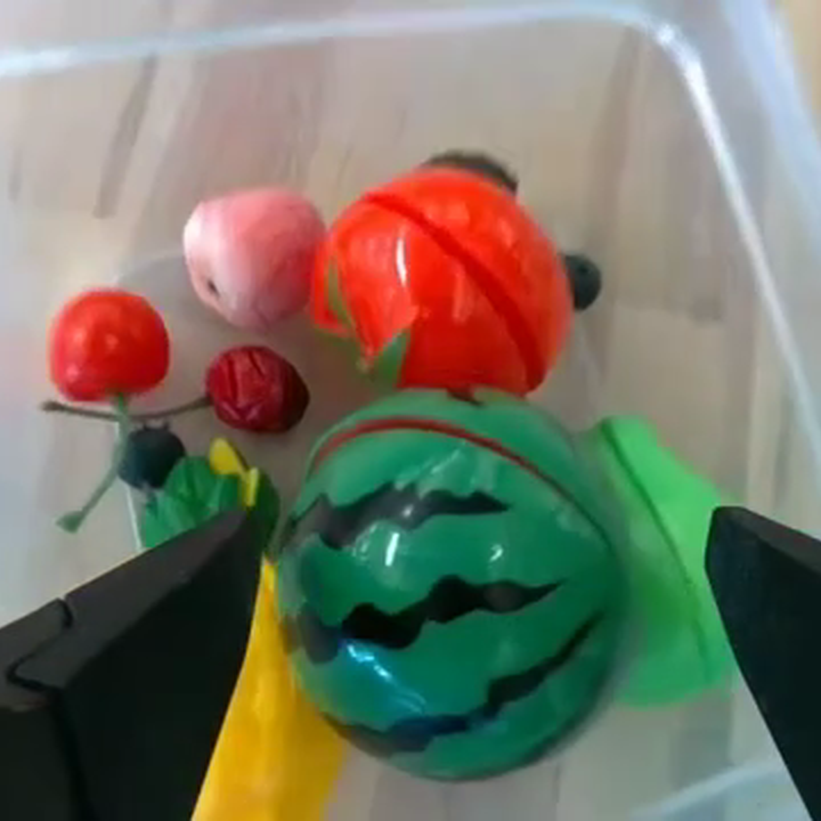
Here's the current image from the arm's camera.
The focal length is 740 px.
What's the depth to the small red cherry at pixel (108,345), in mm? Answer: about 153 millimeters
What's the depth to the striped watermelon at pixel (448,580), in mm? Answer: about 104 millimeters
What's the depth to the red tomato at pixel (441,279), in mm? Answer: about 145 millimeters
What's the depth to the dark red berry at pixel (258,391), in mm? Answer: about 167 millimeters
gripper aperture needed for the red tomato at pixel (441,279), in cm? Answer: about 5.5 centimeters
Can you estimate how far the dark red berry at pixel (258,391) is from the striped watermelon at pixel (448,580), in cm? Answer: about 8.0 centimeters
